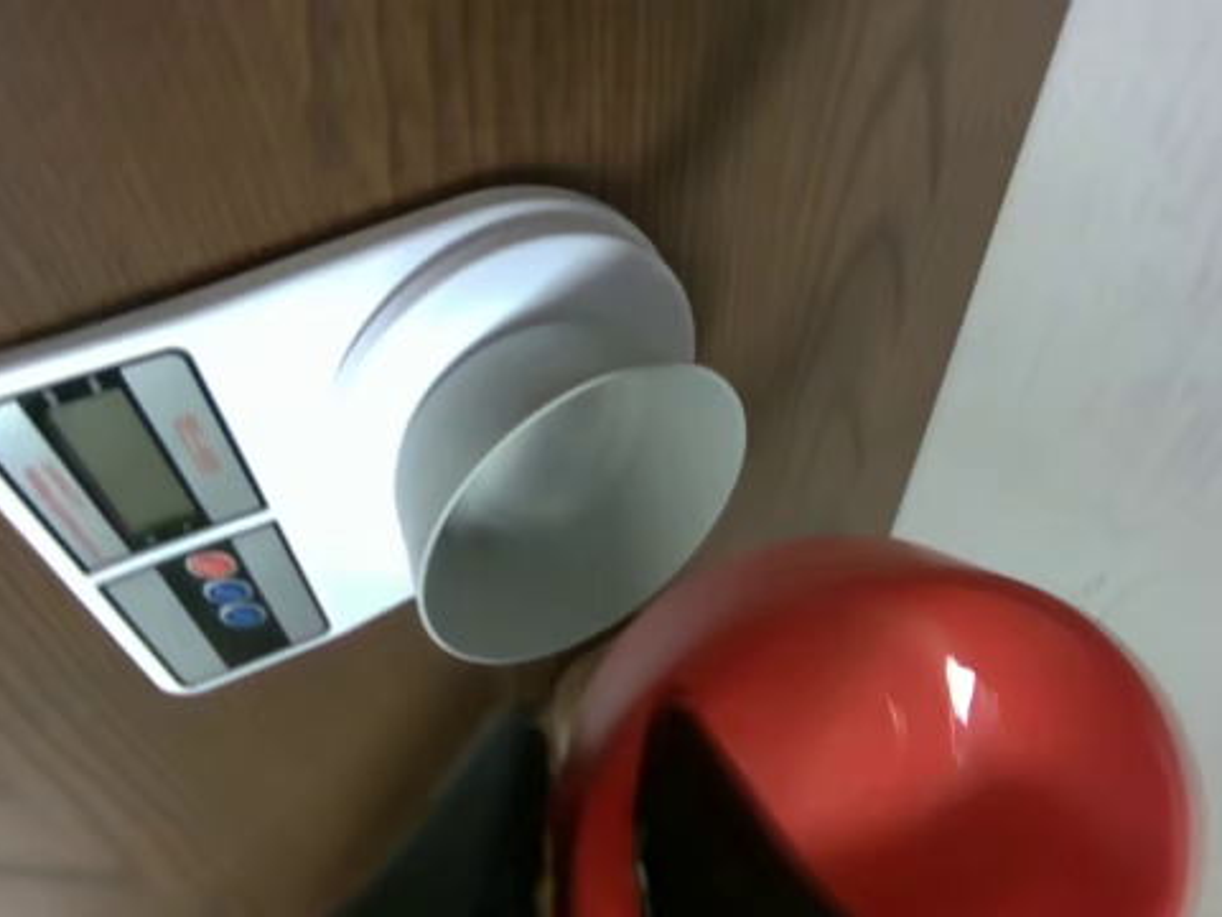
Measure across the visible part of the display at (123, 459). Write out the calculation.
Real span ≈ 2.1 cm
Opposite edges: (89, 483), (153, 440)
Span in the image = √((153 - 89)² + (483 - 440)²) = 77 px
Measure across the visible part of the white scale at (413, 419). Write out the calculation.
Real span ≈ 19.6 cm
Opposite edges: (60, 575), (690, 363)
Span in the image = √((690 - 60)² + (575 - 363)²) = 665 px
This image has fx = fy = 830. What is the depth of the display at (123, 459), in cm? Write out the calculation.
Depth = focal length · real span / span in the image = 830 · 2.1 / 77 = 22.6 cm
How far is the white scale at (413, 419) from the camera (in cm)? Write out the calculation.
Depth = focal length · real span / span in the image = 830 · 19.6 / 665 = 24.5 cm
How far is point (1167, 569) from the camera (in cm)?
46.7
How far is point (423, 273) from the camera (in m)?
0.233
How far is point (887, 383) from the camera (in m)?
0.498
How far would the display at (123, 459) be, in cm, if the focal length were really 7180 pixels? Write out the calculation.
Depth = focal length · real span / span in the image = 7180 · 2.1 / 77 = 195.8 cm
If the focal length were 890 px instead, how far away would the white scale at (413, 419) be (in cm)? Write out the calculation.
Depth = focal length · real span / span in the image = 890 · 19.6 / 665 = 26.2 cm
